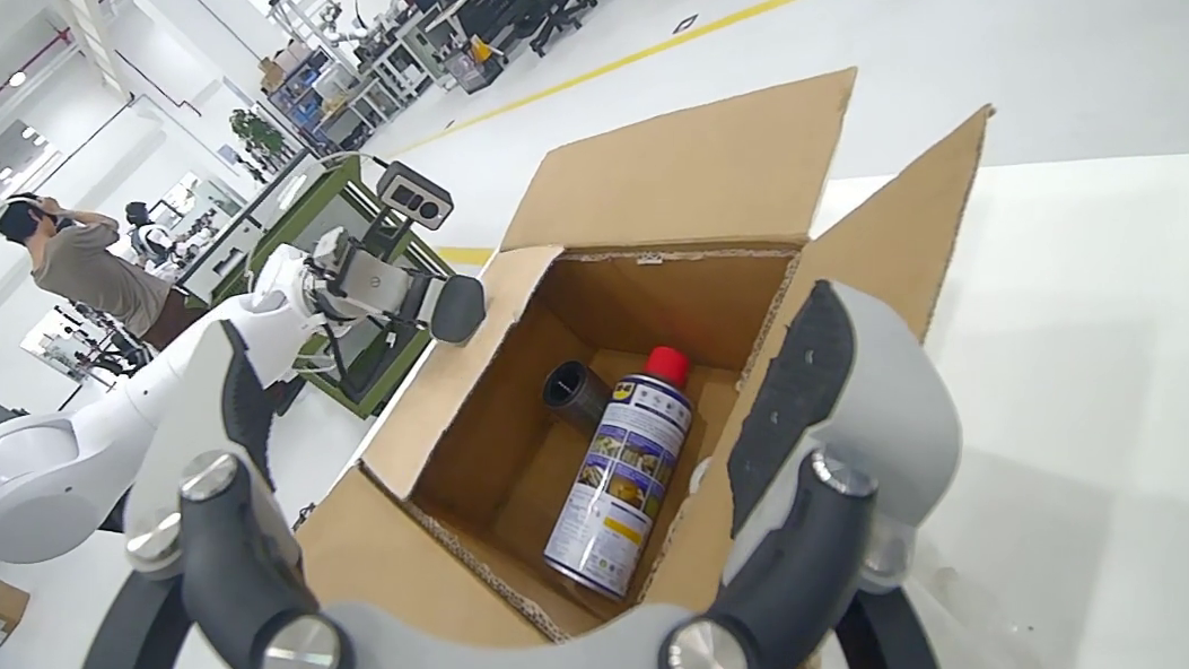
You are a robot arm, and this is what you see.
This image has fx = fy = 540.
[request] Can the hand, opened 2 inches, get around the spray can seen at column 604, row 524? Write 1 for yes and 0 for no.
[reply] 0
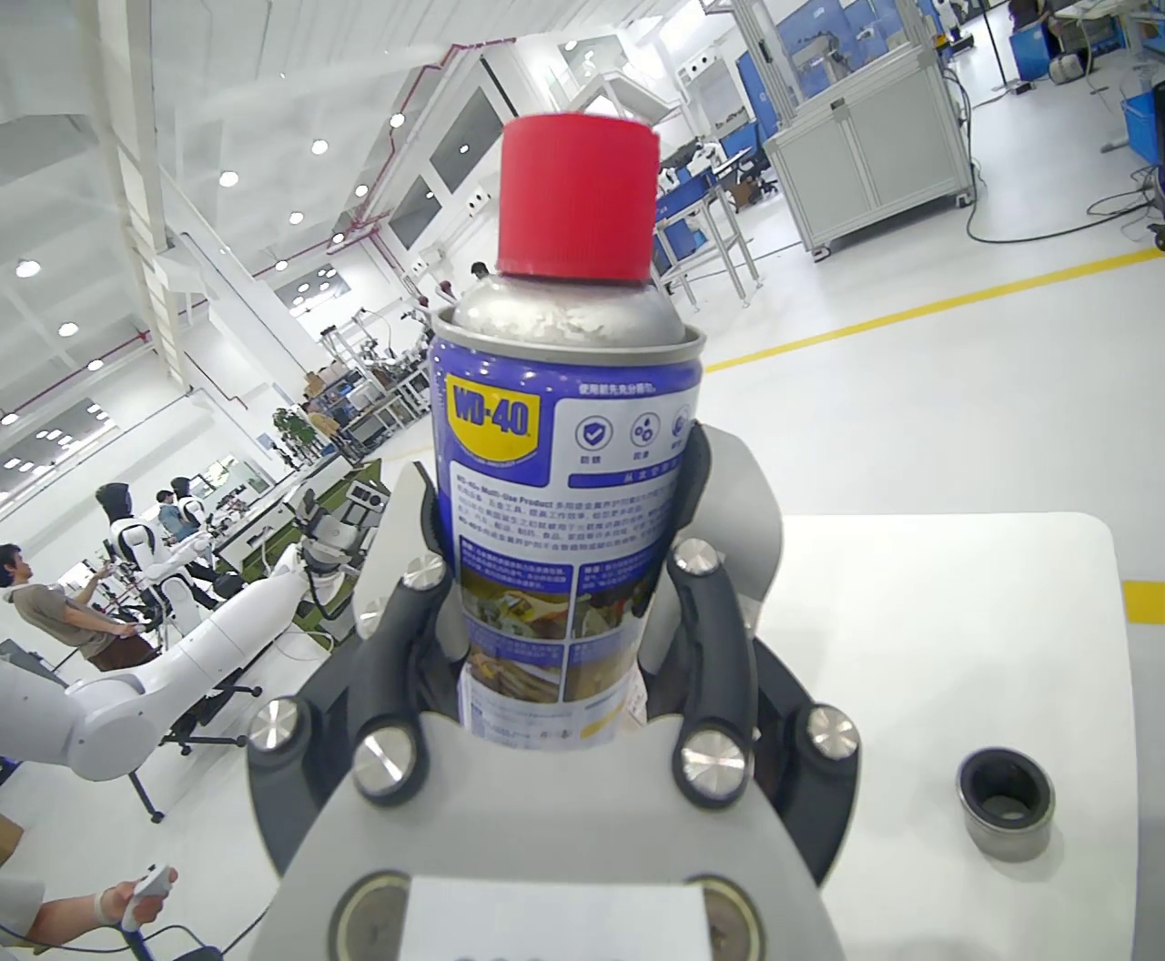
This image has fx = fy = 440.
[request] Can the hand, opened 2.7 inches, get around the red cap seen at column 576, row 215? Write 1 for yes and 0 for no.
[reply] 1
